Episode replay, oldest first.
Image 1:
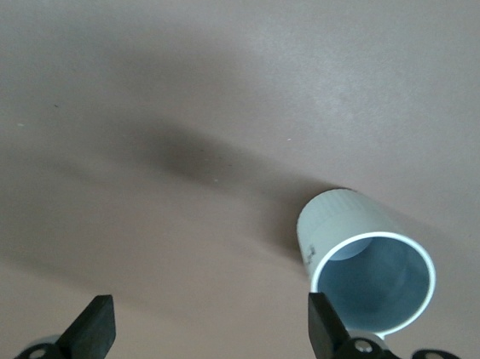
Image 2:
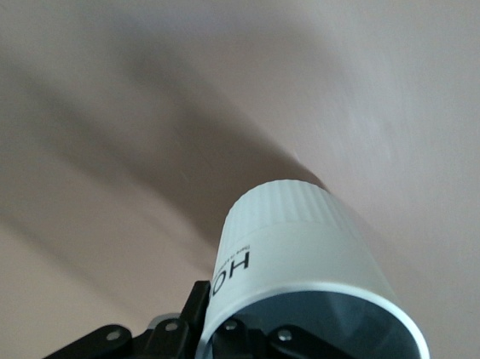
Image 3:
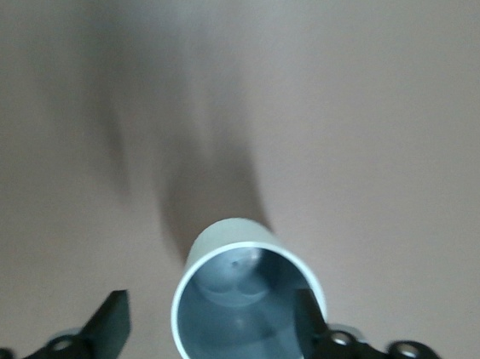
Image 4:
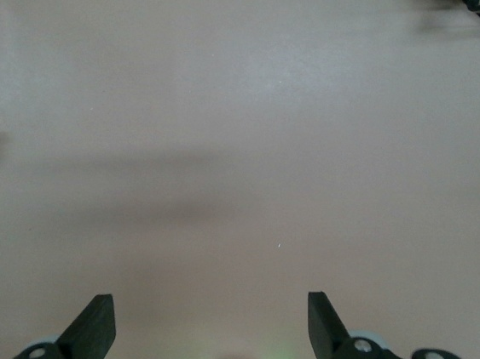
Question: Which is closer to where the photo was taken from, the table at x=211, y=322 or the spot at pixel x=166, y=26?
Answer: the spot at pixel x=166, y=26

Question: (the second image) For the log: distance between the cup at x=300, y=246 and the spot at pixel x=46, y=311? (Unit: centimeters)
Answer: 26.0 centimeters

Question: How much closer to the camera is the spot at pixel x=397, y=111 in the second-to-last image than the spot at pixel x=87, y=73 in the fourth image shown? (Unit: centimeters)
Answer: 32.2 centimeters

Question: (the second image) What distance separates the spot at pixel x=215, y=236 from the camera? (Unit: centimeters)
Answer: 23.3 centimeters

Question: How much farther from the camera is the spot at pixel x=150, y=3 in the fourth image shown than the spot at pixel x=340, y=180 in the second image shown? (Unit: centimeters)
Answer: 34.5 centimeters

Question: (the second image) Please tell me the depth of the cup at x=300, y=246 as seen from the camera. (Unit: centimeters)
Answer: 12.0 centimeters

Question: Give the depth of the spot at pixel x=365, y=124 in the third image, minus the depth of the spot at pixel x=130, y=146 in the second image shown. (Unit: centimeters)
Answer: 3.8 centimeters

